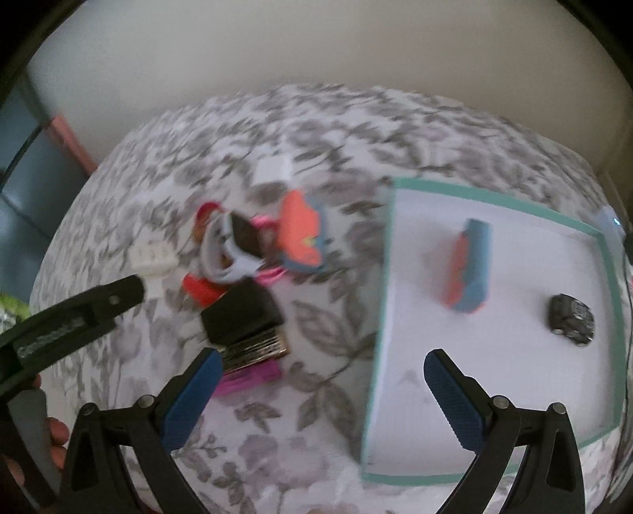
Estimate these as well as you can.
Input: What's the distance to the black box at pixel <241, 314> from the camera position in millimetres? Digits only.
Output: 151
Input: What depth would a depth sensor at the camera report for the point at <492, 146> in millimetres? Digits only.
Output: 238
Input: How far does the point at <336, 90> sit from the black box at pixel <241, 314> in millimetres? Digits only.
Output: 410
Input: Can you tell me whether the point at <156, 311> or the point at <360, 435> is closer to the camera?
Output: point at <360, 435>
